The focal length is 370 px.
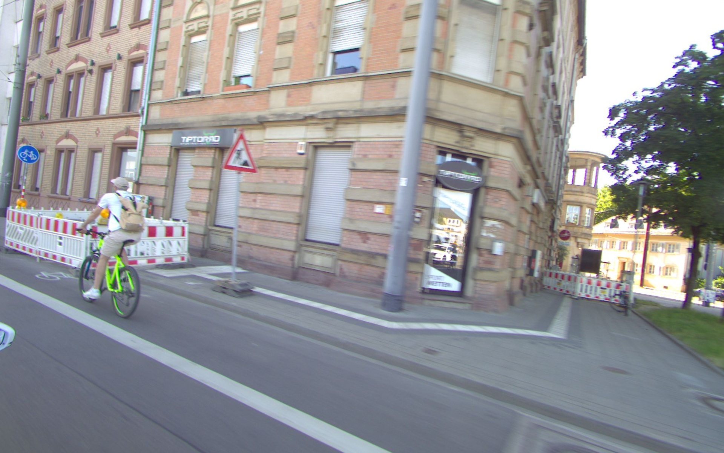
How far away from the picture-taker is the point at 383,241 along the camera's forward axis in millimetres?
8154

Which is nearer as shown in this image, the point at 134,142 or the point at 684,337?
the point at 684,337

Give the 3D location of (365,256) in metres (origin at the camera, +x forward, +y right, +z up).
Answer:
(8.27, 0.04, -0.43)

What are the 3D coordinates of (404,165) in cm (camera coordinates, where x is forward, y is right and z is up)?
(705, 77, 129)

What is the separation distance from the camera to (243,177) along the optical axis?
35.3 ft

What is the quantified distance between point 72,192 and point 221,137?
961 centimetres

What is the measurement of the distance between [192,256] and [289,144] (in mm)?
4712

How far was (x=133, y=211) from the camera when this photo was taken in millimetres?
4937

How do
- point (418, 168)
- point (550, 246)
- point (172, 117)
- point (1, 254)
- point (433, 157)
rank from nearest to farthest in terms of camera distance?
point (418, 168)
point (433, 157)
point (1, 254)
point (172, 117)
point (550, 246)

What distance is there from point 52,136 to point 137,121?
697cm

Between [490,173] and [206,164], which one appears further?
[206,164]

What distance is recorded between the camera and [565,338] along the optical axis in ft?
22.8

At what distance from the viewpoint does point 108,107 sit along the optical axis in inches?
579

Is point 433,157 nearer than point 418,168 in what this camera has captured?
No

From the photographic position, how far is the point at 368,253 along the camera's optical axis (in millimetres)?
8264

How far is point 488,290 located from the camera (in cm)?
852

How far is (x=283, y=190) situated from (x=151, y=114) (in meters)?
7.23

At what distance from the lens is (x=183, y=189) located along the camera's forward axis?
12.5 meters

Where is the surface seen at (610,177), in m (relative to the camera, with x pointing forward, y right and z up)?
(20.35, 13.51, 3.13)

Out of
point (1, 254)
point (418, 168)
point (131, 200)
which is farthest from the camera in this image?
point (1, 254)

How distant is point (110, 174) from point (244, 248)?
7.97 meters

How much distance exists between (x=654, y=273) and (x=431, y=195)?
63068mm

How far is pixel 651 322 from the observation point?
39.8 ft
